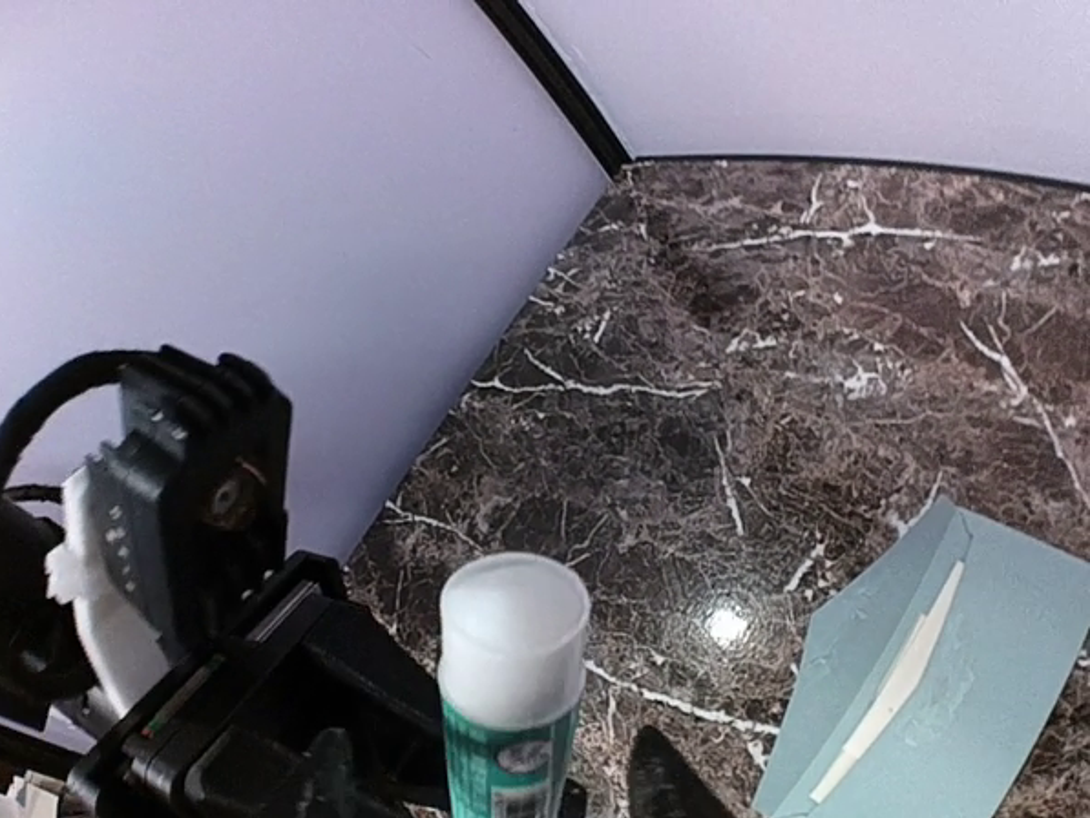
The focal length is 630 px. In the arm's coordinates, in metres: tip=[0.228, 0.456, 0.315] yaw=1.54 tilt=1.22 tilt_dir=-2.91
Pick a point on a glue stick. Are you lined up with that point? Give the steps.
Glue stick: pixel (515, 610)
Spot straight below the gripper: (491, 756)
Gap right in the image ≈ 0.019 m
Gap up in the image ≈ 0.015 m
Image right, in the arm's axes = (cos(yaw), sin(yaw)) = (cos(1.54), sin(1.54)) = (0.031, 1.000)
Image up, in the arm's axes = (-sin(yaw), cos(yaw)) = (-1.000, 0.031)
Move = gap right · image right + gap up · image up = 0.019 · (0.031, 1.000) + 0.015 · (-1.000, 0.031) = (-0.014, 0.019) m
Goal = tip + move = (0.228, 0.456) + (-0.014, 0.019) = (0.214, 0.475) m
Distance to move = √((-0.014)² + 0.019²) = 0.024 m
Lined up (within 0.02 m)? 0.024 ≥ 0.02, so no
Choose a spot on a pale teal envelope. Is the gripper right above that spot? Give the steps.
Pale teal envelope: pixel (917, 798)
Spot straight below the gripper: (491, 756)
Gap right in the image ≈ 0.069 m
Gap up in the image ≈ -0.013 m
Image right, in the arm's axes = (cos(yaw), sin(yaw)) = (cos(1.54), sin(1.54)) = (0.031, 1.000)
Image up, in the arm's axes = (-sin(yaw), cos(yaw)) = (-1.000, 0.031)
Move = gap right · image right + gap up · image up = 0.069 · (0.031, 1.000) + (-0.013) · (-1.000, 0.031) = (0.015, 0.069) m
Goal = tip + move = (0.228, 0.456) + (0.015, 0.069) = (0.243, 0.525) m
Distance to move = √(0.015² + 0.069²) = 0.071 m
Lined up (within 0.02 m)? 0.071 ≥ 0.02, so no
